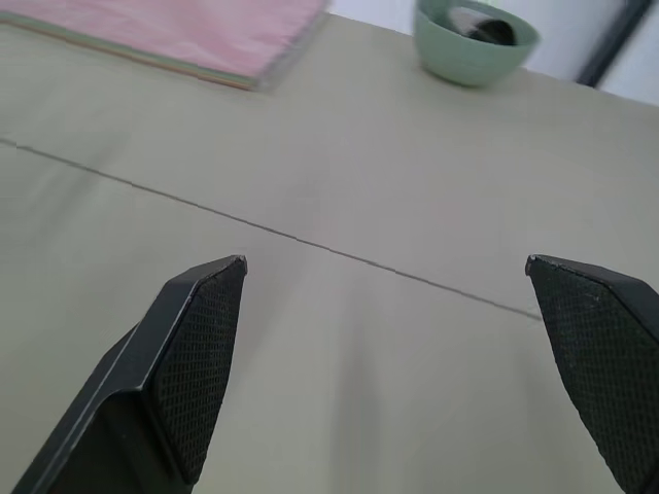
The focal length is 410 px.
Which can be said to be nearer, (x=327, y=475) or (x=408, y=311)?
(x=327, y=475)

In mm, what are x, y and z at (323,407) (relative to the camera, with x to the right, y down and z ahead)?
(1, 71, 180)

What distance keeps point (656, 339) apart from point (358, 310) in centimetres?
16.3

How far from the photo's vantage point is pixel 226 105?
1.091 feet

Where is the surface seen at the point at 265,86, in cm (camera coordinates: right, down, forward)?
(-5.2, -14.3, 36.5)

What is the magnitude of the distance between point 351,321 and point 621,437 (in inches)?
5.96

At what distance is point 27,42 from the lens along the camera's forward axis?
1.120 ft

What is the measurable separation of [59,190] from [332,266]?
16.9 centimetres

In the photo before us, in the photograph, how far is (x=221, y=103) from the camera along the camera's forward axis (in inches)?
13.14

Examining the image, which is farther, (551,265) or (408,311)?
(408,311)

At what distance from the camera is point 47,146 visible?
0.266m

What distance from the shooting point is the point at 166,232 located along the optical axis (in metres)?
0.235

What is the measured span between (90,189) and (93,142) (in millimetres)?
49

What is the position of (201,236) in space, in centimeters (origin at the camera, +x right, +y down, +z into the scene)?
(-7.1, -0.6, 23.8)

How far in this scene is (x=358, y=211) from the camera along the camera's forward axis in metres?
0.276

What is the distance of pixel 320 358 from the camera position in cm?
19.7

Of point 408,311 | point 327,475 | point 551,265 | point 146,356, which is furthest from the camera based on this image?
point 408,311

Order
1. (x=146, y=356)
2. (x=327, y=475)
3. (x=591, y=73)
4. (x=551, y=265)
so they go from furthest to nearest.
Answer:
(x=591, y=73) > (x=327, y=475) > (x=551, y=265) > (x=146, y=356)

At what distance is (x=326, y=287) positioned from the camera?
228 millimetres

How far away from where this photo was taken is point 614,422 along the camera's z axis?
2.71 inches

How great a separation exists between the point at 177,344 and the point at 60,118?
29.7 centimetres

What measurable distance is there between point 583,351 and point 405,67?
0.438 metres

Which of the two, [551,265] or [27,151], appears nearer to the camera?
[551,265]
